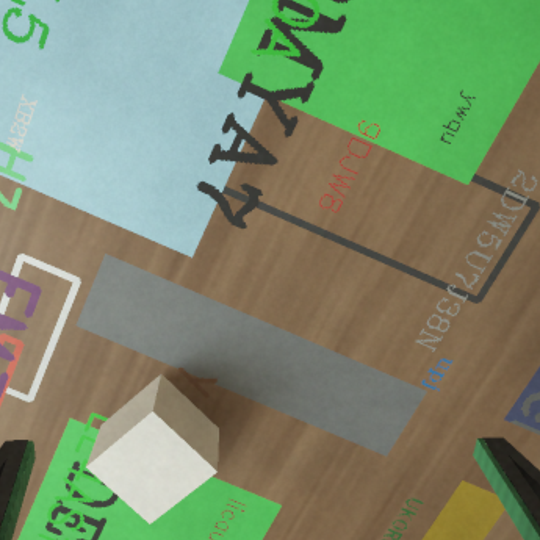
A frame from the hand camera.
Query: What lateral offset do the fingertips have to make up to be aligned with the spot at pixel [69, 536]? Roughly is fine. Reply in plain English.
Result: My estimate is 6 centimetres left.
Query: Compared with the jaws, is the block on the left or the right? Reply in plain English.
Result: left
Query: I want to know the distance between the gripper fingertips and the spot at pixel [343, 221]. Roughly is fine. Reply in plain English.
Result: The spot at pixel [343, 221] is 10 centimetres away.
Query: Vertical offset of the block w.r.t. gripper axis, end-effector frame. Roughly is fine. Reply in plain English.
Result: 6 centimetres down.
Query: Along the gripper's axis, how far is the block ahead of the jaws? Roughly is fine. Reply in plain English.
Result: I'd say 6 centimetres.
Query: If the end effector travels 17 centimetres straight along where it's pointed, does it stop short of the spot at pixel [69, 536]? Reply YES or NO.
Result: NO
